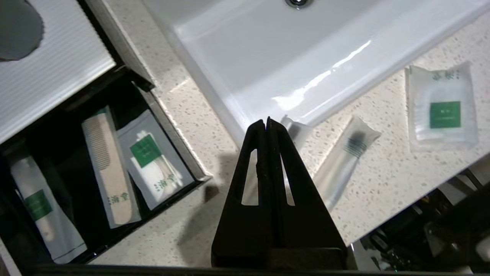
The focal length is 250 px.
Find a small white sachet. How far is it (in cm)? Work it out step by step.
Pixel: (442, 111)
Endpoints: (439, 70), (444, 149)
Apparent span = sqrt((444 - 439)^2 + (149 - 70)^2) = 79 px
Actual span: about 8.6 cm
Distance = focal length * actual span / apparent span = 250 * 8.6 / 79 = 27.2 cm
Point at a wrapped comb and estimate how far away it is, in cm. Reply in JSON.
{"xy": [107, 164], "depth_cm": 28.7}
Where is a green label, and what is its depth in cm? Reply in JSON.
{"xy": [145, 150], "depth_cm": 28.3}
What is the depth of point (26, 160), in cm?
28.3
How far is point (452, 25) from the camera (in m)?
0.41
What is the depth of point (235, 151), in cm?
29.6
